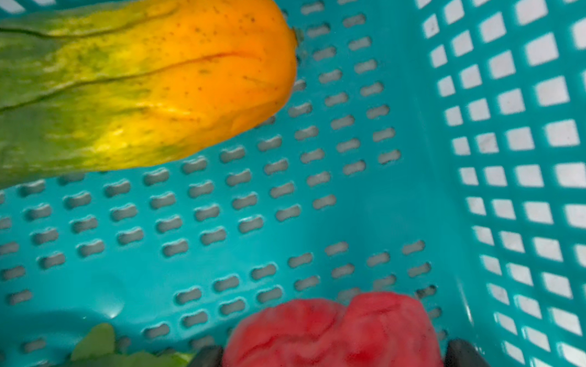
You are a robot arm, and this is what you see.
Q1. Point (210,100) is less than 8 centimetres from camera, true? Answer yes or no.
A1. No

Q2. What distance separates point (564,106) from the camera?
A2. Its depth is about 8.7 centimetres.

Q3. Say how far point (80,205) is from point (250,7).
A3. Approximately 10.1 centimetres.

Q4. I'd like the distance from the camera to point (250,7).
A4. Close to 10.6 centimetres.

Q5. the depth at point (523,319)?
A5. 12.5 centimetres or so.

